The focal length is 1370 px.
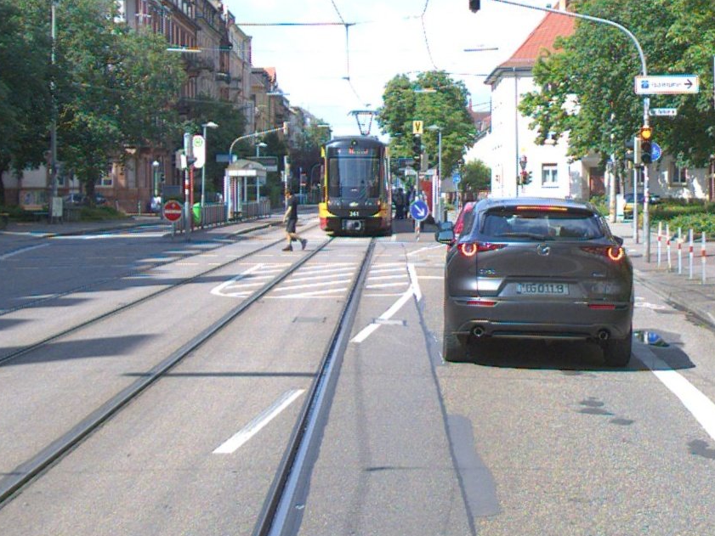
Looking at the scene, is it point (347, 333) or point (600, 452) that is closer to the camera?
point (600, 452)

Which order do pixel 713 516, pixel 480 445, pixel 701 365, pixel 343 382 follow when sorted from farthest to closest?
pixel 701 365
pixel 343 382
pixel 480 445
pixel 713 516

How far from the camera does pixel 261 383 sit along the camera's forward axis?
11.3 meters

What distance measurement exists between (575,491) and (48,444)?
339 centimetres

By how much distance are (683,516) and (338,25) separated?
29.8 metres

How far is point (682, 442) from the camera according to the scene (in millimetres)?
8726

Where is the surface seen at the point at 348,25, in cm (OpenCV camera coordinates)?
(-24, -601, 3558)

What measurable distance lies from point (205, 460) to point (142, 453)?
49cm

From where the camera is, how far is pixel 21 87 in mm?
60245

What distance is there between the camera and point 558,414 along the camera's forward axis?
9857 mm

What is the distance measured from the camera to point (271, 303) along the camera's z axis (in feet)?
64.4

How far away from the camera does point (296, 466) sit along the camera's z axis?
26.5ft

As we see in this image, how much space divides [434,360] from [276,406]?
326 cm

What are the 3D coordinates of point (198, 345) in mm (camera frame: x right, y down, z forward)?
(-1619, 749, 14390)

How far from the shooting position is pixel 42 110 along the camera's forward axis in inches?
2373

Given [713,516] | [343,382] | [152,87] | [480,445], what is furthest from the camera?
[152,87]

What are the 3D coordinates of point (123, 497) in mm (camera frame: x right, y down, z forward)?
(-1162, 1096, 7109)

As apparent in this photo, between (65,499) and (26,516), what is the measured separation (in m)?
0.34

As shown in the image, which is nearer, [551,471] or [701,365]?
[551,471]

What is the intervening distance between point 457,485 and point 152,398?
3867 millimetres

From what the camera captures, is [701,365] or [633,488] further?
[701,365]

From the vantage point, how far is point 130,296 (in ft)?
69.7

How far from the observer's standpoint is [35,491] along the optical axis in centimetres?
744
